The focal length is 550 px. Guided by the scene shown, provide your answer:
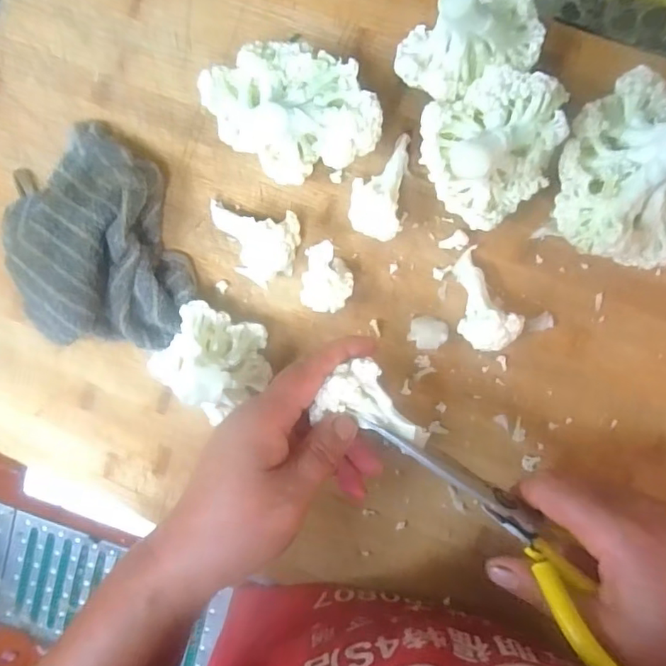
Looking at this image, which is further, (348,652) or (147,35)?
(147,35)

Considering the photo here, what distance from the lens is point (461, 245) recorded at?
35.1 centimetres

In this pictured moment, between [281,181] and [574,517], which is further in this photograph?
[281,181]

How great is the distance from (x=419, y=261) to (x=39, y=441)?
304 mm

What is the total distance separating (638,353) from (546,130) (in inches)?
5.80

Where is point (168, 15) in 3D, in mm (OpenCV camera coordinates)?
(-109, -208, 380)

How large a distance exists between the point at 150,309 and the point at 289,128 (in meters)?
0.149

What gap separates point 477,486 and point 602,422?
10.9cm

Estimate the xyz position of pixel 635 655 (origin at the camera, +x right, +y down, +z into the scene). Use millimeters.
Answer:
(134, 143, 237)

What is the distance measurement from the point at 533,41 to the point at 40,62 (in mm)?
322

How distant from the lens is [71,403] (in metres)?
0.390

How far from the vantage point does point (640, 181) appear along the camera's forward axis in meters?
0.283

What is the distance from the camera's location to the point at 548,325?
344 millimetres

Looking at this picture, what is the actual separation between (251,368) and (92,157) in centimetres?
17.1

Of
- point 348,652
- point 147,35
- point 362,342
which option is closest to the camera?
point 348,652

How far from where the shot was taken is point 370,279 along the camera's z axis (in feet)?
1.190

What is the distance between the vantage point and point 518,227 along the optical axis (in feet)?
1.146

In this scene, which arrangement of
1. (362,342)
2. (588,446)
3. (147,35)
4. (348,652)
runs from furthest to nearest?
(147,35)
(588,446)
(362,342)
(348,652)

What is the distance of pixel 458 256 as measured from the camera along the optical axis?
0.353 m

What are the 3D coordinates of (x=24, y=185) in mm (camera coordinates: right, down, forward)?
(-215, -101, 391)

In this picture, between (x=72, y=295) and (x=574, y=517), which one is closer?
(x=574, y=517)

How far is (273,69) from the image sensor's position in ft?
1.066

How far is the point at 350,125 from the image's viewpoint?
1.010 feet
